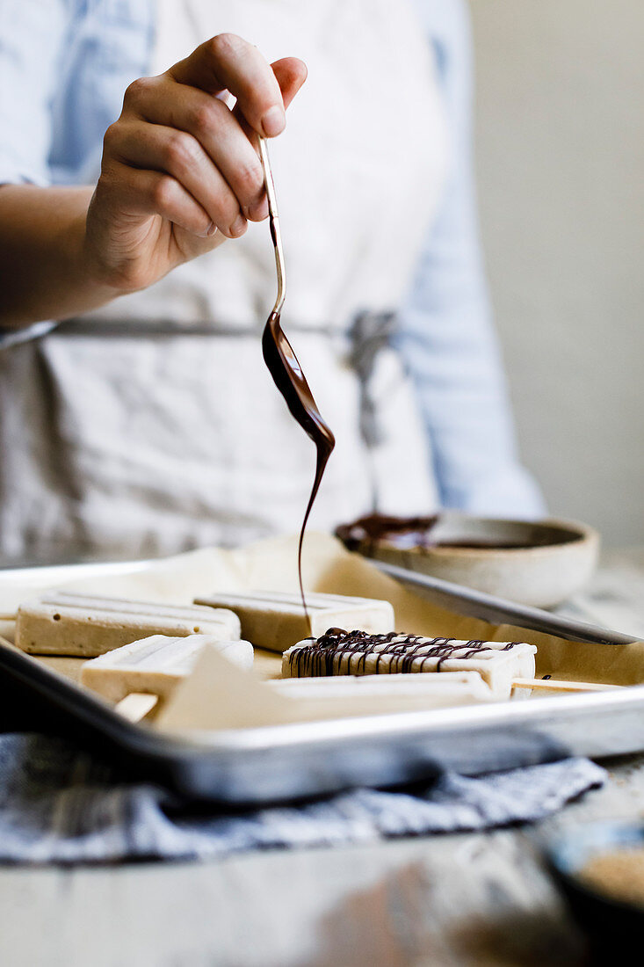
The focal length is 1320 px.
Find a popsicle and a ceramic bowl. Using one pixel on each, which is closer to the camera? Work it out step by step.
Popsicle: pixel (409, 657), depth ≈ 47.5 cm
Ceramic bowl: pixel (487, 553), depth ≈ 61.5 cm
Depths: 47.5 < 61.5
Closer: popsicle
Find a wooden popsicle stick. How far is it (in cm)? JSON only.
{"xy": [560, 685], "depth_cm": 45.5}
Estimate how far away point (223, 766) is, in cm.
37.0
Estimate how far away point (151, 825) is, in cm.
37.2
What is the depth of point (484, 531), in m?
0.71
